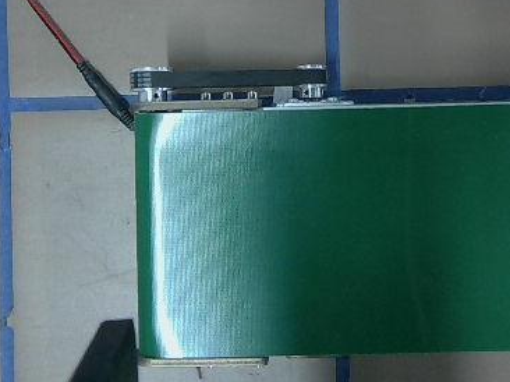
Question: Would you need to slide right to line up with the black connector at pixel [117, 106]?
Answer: no

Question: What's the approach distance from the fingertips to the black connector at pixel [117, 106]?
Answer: approx. 30 cm

